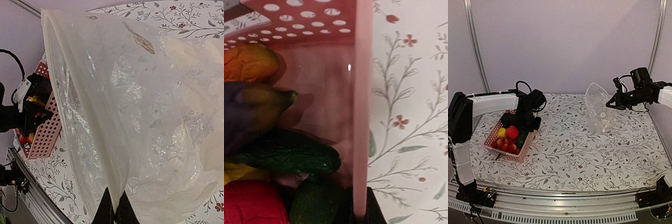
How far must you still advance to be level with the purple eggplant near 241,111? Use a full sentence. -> Along the gripper's pointing direction, the purple eggplant near 241,111 lies ahead of the fingertips by 0.4 inches.
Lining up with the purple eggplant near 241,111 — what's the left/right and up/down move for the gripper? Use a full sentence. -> You point straight at the purple eggplant near 241,111 after moving 2.8 inches to the left and 2.1 inches up.
